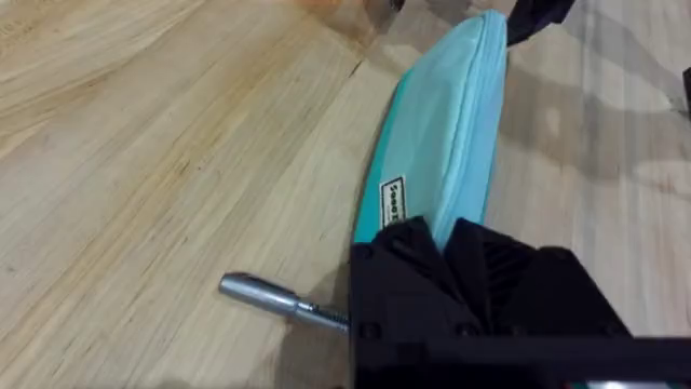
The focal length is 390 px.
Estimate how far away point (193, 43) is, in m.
0.31
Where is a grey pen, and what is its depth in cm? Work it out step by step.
Location: (265, 294)
Endpoints: (280, 314), (290, 289)
Span in the image = √((290 − 280)² + (314 − 289)²) = 27 px
True span ≈ 1.5 cm
Depth = focal length × true span / span in the image = 390 × 1.5 / 27 = 21.7 cm
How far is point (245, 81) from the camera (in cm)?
30.3
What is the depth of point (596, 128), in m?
0.41
